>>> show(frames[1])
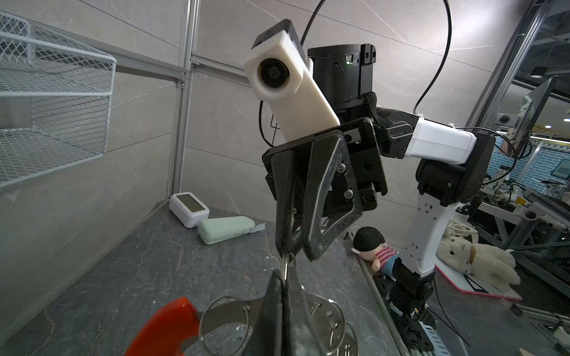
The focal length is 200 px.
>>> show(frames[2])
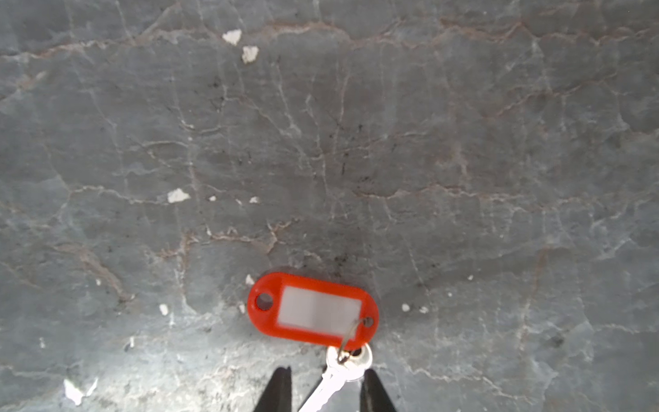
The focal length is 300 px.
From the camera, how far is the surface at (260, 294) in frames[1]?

48.3cm.

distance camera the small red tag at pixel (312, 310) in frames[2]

11.4cm.

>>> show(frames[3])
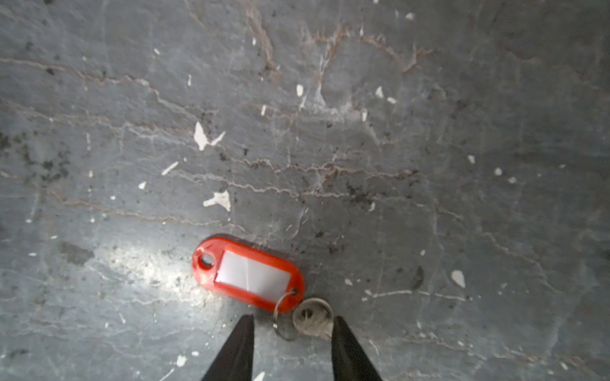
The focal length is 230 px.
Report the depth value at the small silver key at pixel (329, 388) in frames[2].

11.8cm.

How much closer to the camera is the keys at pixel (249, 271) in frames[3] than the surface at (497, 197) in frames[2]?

2.5cm.

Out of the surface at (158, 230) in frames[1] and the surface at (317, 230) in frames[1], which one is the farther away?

The surface at (158, 230) in frames[1].

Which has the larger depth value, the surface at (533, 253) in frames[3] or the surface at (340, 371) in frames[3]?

The surface at (533, 253) in frames[3].

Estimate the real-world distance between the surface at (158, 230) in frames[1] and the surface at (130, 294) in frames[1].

19.3cm.

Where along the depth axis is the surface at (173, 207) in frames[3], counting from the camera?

9.1cm.

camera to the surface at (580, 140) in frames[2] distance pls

12.1cm.

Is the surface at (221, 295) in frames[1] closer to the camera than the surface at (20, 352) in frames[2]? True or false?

False.

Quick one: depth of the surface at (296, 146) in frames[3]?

9.2cm.

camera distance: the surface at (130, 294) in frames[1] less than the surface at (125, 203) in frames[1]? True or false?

True.

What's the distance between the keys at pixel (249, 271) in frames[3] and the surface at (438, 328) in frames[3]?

9.2cm.

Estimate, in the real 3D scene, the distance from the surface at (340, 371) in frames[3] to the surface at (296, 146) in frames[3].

7.7cm.

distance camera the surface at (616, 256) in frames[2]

12.9cm.

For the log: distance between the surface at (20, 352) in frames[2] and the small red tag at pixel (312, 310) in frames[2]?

10.2cm.

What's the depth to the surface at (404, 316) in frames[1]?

51.6cm.

